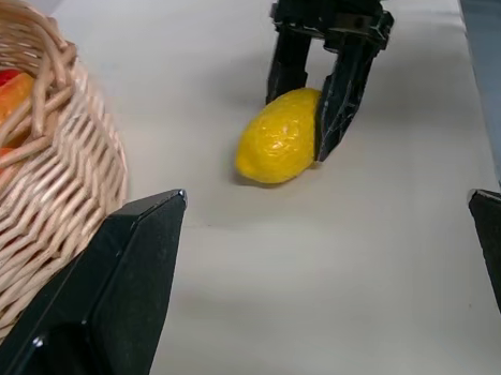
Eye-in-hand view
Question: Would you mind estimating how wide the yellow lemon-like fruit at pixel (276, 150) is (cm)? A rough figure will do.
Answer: 4

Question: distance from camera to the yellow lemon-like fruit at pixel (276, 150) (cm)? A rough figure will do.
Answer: 24

